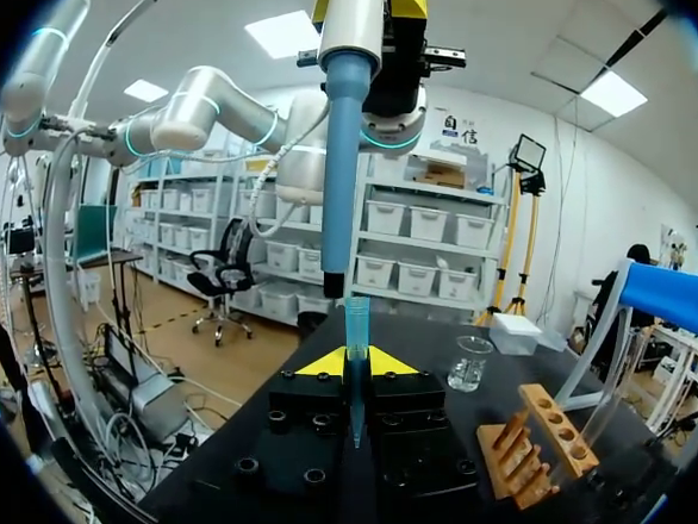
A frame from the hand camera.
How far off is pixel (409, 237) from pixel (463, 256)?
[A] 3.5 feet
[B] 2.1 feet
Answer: B
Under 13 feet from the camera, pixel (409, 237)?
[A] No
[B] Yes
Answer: B
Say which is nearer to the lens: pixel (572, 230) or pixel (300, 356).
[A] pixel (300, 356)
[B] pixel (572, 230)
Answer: A
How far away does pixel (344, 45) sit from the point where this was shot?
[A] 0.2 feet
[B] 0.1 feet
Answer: A
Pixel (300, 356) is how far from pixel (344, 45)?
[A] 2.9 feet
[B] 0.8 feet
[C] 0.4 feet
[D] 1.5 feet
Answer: D
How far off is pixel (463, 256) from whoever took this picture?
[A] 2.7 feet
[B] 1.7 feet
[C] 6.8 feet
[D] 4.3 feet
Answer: C
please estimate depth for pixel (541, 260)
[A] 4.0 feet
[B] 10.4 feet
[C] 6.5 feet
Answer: C
